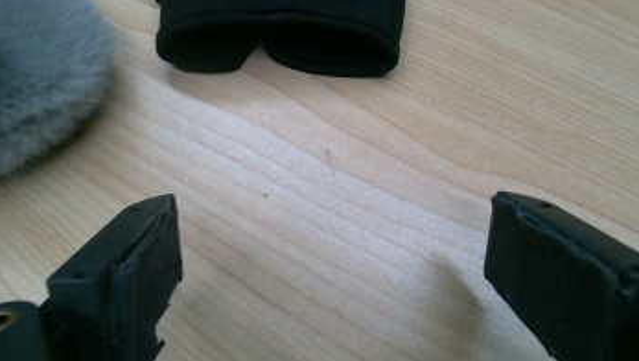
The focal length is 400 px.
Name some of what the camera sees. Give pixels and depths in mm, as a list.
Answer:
- black glove (286, 15): 124 mm

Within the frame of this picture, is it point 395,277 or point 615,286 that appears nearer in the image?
point 615,286

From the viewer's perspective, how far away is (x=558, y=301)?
0.071 metres

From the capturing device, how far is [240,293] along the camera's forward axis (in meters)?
0.106

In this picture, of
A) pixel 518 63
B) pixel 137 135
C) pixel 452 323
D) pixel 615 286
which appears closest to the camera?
pixel 615 286

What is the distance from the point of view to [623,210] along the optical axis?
125 mm

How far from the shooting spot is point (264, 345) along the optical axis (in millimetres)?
100

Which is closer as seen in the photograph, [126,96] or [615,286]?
[615,286]

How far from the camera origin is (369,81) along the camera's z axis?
0.144m

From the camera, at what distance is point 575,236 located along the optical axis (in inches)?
2.76

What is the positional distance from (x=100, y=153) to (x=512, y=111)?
5.43 inches

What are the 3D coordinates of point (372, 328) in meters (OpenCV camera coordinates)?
(0.014, 0.039, 0.104)

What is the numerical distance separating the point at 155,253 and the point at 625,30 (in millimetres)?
190

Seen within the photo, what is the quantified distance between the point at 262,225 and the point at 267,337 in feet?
0.102

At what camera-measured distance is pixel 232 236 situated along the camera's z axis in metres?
0.114

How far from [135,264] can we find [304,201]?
0.063 meters

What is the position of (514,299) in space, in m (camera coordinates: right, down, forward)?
(0.040, 0.024, 0.083)

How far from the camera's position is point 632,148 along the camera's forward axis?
0.136 m
